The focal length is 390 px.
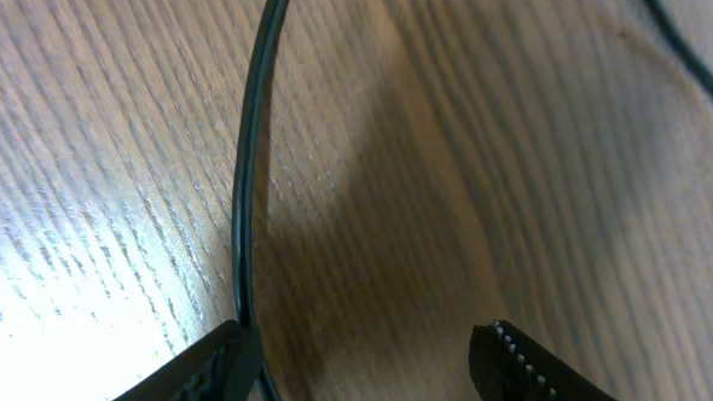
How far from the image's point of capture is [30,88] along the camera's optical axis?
0.315 ft

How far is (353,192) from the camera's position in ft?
0.381

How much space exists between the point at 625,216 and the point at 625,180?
1.4 cm

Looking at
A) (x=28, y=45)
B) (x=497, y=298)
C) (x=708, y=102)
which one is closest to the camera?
(x=28, y=45)

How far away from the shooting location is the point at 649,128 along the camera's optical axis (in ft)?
0.476

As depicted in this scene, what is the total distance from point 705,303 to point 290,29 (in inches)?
7.46

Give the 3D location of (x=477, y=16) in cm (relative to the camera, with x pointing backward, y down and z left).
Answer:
(-12.6, -6.0, -3.9)

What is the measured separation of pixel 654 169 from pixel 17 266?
20.4cm

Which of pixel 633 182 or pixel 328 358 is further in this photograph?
pixel 633 182

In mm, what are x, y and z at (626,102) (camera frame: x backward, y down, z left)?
(-142, -37, -100)

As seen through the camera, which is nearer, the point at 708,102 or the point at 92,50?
the point at 92,50

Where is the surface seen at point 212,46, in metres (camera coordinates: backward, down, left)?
(-0.106, -0.041, 0.039)

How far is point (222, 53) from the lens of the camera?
0.107 meters

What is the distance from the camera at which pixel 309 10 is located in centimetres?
11.2

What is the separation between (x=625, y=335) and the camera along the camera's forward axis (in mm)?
144

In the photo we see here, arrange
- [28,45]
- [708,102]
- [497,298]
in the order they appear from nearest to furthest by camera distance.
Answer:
[28,45] < [497,298] < [708,102]

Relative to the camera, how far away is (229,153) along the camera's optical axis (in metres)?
0.107

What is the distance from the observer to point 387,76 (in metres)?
0.118

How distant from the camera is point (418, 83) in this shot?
0.121 metres

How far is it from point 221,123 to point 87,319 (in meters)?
0.060

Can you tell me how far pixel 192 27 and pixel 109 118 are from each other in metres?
0.032

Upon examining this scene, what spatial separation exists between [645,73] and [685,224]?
0.203 ft

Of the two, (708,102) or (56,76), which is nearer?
(56,76)
